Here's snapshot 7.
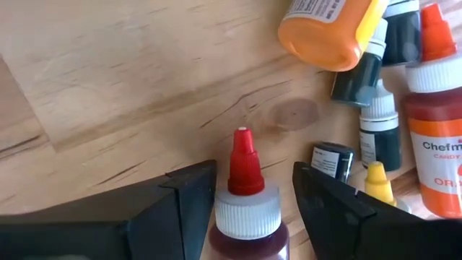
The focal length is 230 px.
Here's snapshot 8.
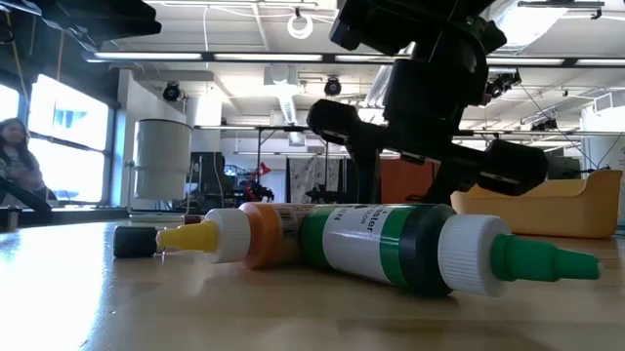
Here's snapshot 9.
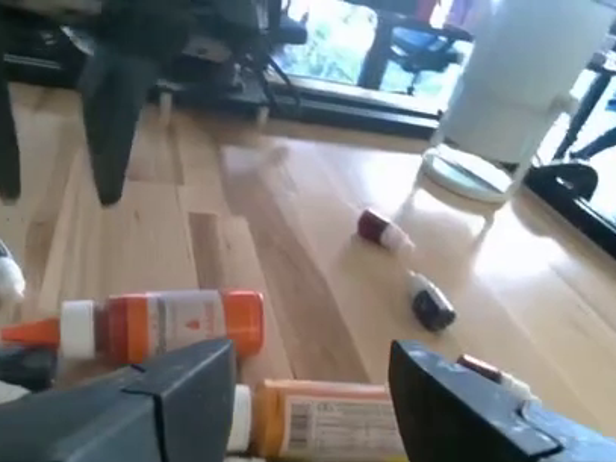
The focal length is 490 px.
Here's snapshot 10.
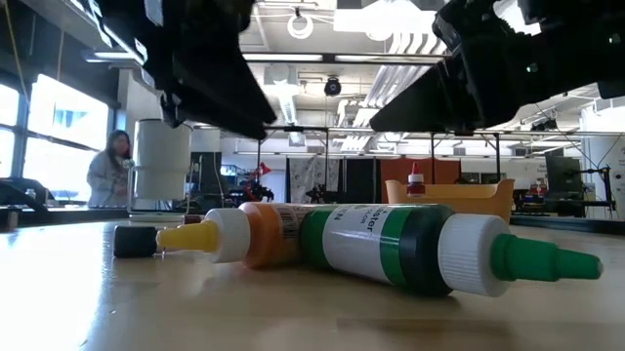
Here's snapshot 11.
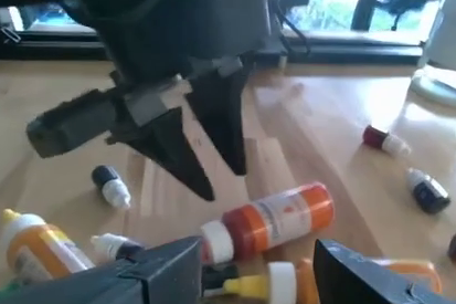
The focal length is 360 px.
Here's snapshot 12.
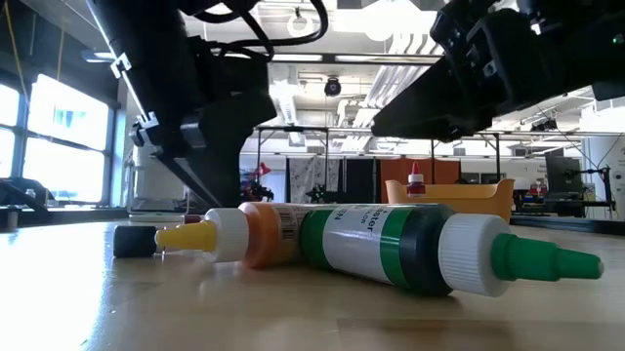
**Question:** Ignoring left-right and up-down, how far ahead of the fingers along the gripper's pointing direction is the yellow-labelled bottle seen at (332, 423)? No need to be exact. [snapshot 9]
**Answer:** approx. 73 mm

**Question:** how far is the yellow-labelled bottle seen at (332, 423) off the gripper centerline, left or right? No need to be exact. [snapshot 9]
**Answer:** 14 mm to the right

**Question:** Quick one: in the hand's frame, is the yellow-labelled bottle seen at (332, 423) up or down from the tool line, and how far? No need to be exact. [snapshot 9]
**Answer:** 74 mm down

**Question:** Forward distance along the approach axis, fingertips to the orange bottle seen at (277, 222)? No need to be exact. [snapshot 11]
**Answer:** approx. 120 mm

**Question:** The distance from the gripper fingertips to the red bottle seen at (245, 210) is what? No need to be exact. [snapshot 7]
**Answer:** approx. 29 mm

